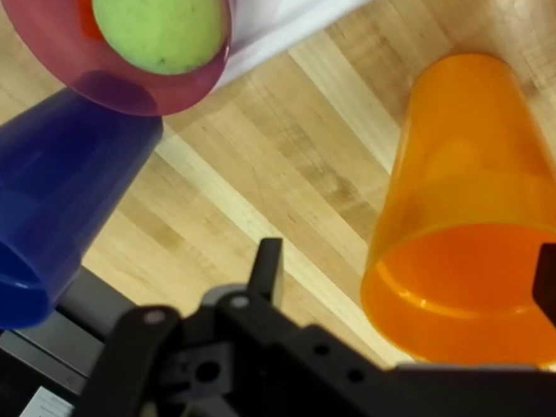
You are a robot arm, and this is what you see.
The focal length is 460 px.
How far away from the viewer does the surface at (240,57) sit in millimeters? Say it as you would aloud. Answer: Two hundred seventy-four millimetres
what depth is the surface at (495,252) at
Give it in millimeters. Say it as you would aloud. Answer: One hundred ninety-eight millimetres
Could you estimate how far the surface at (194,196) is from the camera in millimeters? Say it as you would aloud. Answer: Three hundred seventy-six millimetres
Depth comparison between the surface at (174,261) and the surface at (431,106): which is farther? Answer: The surface at (174,261)
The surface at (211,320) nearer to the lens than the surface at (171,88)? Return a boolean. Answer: True
